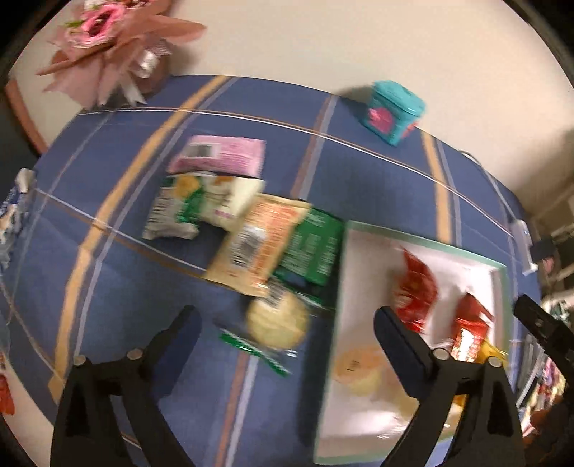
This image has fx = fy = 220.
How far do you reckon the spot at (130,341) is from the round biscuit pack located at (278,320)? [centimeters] 15.2 cm
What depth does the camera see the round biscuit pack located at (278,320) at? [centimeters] 17.4 cm
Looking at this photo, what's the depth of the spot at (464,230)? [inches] 10.2 in
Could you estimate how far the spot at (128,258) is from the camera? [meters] 0.195 m
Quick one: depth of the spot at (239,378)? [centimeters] 16.9 cm
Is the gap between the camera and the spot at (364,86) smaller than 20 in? yes
